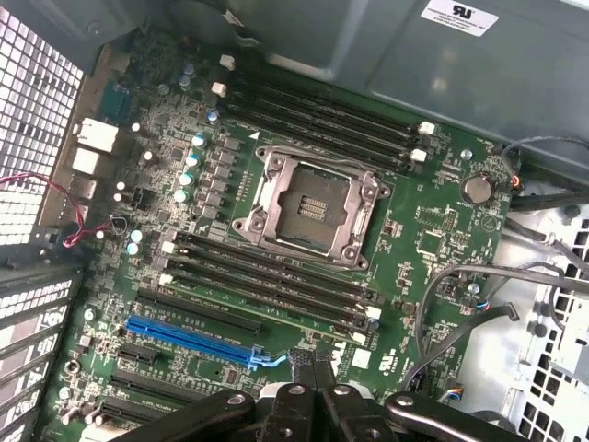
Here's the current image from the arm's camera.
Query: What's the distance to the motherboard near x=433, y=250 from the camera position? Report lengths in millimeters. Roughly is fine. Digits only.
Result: 272
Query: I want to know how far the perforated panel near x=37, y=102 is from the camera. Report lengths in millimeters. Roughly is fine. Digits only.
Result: 193
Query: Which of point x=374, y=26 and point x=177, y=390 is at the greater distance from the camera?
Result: point x=177, y=390
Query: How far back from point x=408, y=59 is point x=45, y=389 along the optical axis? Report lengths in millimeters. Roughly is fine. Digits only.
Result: 48
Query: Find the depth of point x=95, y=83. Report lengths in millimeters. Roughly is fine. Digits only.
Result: 236
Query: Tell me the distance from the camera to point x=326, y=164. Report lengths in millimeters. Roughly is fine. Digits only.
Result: 267
